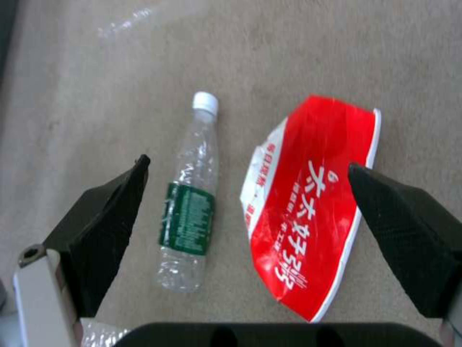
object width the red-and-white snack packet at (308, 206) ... 10.2 centimeters
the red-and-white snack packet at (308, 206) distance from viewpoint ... 20.8 centimeters
